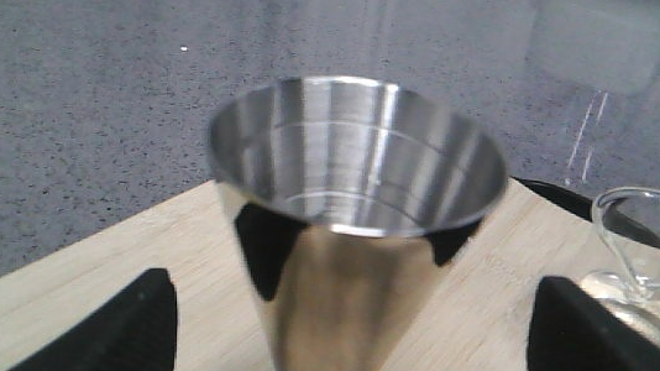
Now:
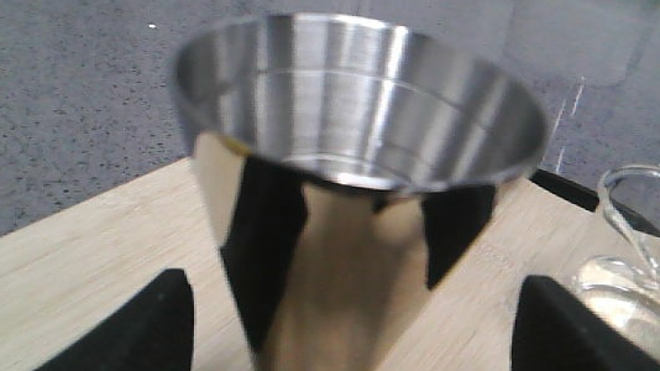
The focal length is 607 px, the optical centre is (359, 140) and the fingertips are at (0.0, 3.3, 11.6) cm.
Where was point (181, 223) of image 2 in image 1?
[212, 239]
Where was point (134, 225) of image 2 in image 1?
[171, 241]
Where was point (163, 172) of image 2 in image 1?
[197, 191]
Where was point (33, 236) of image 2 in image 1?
[81, 252]
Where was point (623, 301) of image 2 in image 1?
[622, 312]
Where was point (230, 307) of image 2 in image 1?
[255, 318]
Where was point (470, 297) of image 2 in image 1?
[479, 307]
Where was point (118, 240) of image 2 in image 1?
[157, 255]
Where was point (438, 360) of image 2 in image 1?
[447, 366]
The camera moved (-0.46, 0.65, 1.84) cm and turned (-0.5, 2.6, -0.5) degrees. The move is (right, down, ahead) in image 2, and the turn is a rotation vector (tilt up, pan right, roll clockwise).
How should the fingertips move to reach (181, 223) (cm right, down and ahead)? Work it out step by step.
Match in image 1: (212, 239)
Lens distortion: small
Without the rotation = (212, 239) rotated by (0.5, -2.6, 0.5) degrees = (182, 233)
Disparity in y = 233 - 223 = 10 px
Pixels from centre = 233 - 140 = 93 px
Depth = (focal length * move down - pixels from centre * move ahead) / disparity = (607 * 0.65 - 93 * 1.84) / 10 = (394.55 - 171.12) / 10 = 223.43 / 10 = 22.3 cm
Right of the camera = (x - centre x) * depth / focal length = (181 - 359) * 22.3 / 607 = -6.5 cm
Down from the camera = (y - centre y) * depth / focal length = (223 - 140) * 22.3 / 607 = 3.0 cm
Offset = (right, down, depth) - fingertips = (-6.5, 3.0, 22.3) - (0.0, 3.3, 11.6) = (-6.5, -0.3, 10.7) cm
Between the fingers? no
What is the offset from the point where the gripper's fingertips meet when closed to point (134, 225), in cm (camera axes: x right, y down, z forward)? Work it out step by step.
Match in image 1: (171, 241)
Lens distortion: small
Without the rotation = (171, 241) rotated by (0.5, -2.6, 0.5) degrees = (140, 235)
Disparity in y = 235 - 225 = 10 px
Pixels from centre = 235 - 140 = 95 px
Depth = (focal length * move down - pixels from centre * move ahead) / disparity = (607 * 0.65 - 95 * 1.84) / 10 = (394.55 - 174.8) / 10 = 219.75 / 10 = 22.0 cm
Right of the camera = (x - centre x) * depth / focal length = (134 - 359) * 22.0 / 607 = -8.2 cm
Down from the camera = (y - centre y) * depth / focal length = (225 - 140) * 22.0 / 607 = 3.1 cm
Offset = (right, down, depth) - fingertips = (-8.2, 3.1, 22.0) - (0.0, 3.3, 11.6) = (-8.2, -0.2, 10.4) cm
Between the fingers? no
